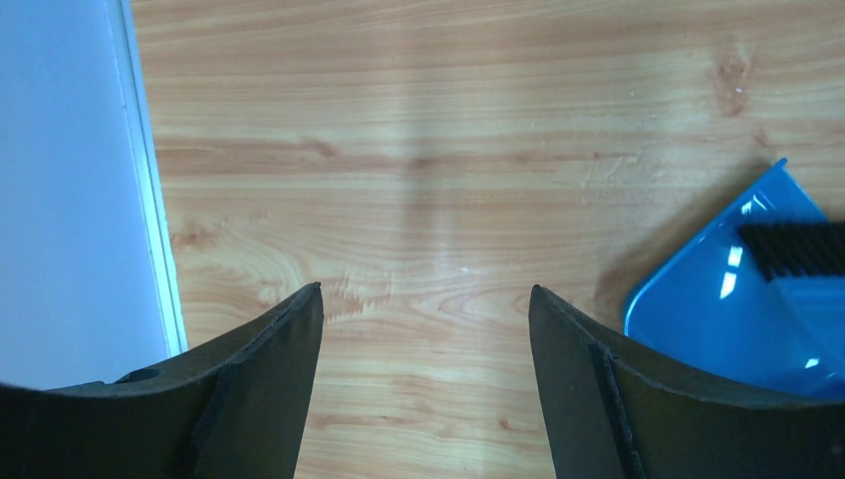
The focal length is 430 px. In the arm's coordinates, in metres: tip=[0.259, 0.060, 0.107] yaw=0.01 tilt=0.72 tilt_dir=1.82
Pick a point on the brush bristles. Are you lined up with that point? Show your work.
Brush bristles: pixel (798, 250)
Where the gripper would land if it went straight down: (461, 241)
Error right in the picture ≈ 0.165 m
Error up in the picture ≈ 0.006 m, ignoring height (the point only appears below the landing spot because of the viewpoint)
Picture right, in the arm's axes = (cos(yaw), sin(yaw)) = (cos(0.01), sin(0.01)) = (1.000, 0.010)
Picture up, in the arm's axes = (-sin(yaw), cos(yaw)) = (-0.010, 1.000)
Move = error right × picture right + error up × picture up = 0.165 × (1.000, 0.010) + 0.006 × (-0.010, 1.000) = (0.165, 0.008) m
Goal = tip + move = (0.259, 0.060) + (0.165, 0.008) = (0.424, 0.068) m
Distance to move = √(0.165² + 0.008²) = 0.165 m
Lined up (within 0.02 m)? 0.165 ≥ 0.02, so no
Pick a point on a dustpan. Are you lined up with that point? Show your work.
Dustpan: pixel (717, 310)
Where the gripper would land if it went straight down: (461, 241)
Error right in the picture ≈ 0.138 m
Error up in the picture ≈ -0.030 m
Picture right, in the arm's axes = (cos(yaw), sin(yaw)) = (cos(0.01), sin(0.01)) = (1.000, 0.010)
Picture up, in the arm's axes = (-sin(yaw), cos(yaw)) = (-0.010, 1.000)
Move = error right × picture right + error up × picture up = 0.138 × (1.000, 0.010) + (-0.030) × (-0.010, 1.000) = (0.138, -0.029) m
Goal = tip + move = (0.259, 0.060) + (0.138, -0.029) = (0.397, 0.031) m
Distance to move = √(0.138² + (-0.029)²) = 0.141 m
Lined up (within 0.02 m)? 0.141 ≥ 0.02, so no
